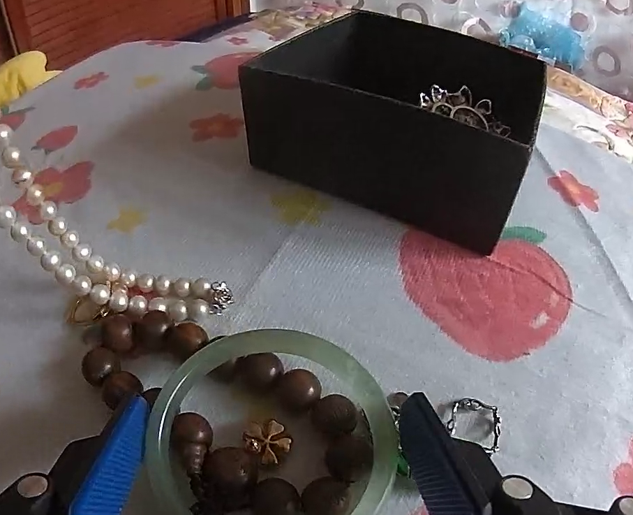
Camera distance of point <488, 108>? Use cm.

22.8 centimetres.

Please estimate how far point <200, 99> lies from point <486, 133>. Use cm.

20.6 centimetres.

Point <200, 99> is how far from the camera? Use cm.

27.8 centimetres.

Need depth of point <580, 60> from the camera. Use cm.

146.9 centimetres.

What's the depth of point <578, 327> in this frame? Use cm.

15.3 centimetres.

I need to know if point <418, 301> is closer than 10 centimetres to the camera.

No.

